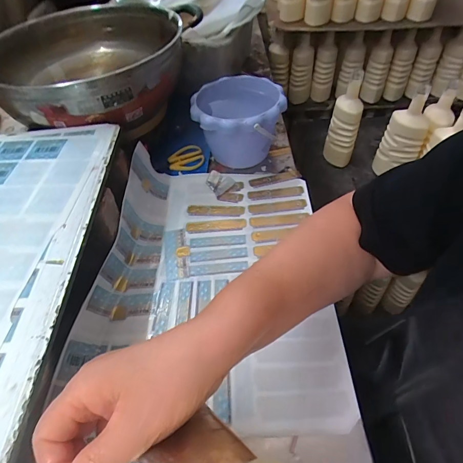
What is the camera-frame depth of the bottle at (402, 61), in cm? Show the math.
Opposite edges: (412, 28), (391, 101)
Actual size across the view ≈ 28.3 cm
Size in the image = √((412 − 391)² + (101 − 28)²) = 76 px
Focal length ≈ 340 px
Depth = focal length × actual size ÷ size in the image = 340 × 28.3 ÷ 76 = 126.6 cm
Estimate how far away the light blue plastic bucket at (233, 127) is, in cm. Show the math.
Opposite edges: (190, 108), (287, 108)
Actual size across the view ≈ 17.0 cm
Size in the image = 287 − 190 = 97 px
Depth = focal length × actual size ÷ size in the image = 340 × 17.0 ÷ 97 = 59.6 cm
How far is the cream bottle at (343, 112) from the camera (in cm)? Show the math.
Opposite edges: (359, 69), (334, 166)
Actual size across the view ≈ 28.2 cm
Size in the image = √((359 − 334)² + (166 − 69)²) = 100 px
Depth = focal length × actual size ÷ size in the image = 340 × 28.2 ÷ 100 = 95.9 cm
